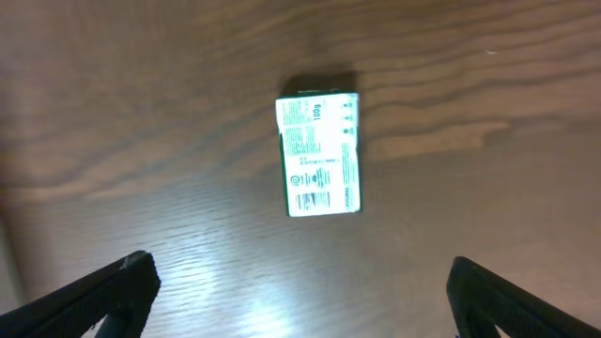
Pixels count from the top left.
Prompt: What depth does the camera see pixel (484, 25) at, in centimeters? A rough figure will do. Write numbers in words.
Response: Twenty-three centimetres.

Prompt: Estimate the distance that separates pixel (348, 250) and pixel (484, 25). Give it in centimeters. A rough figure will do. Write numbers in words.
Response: Twenty centimetres.

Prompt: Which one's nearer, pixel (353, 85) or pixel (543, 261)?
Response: Pixel (353, 85).

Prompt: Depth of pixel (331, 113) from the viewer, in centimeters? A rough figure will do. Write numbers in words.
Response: Twenty-one centimetres.

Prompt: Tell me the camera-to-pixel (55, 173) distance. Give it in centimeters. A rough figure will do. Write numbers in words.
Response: Twenty-four centimetres.

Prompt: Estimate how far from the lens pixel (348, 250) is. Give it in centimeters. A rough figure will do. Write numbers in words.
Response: Twenty-six centimetres.

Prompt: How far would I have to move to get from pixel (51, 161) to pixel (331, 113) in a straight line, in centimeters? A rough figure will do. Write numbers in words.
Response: Twenty-two centimetres.

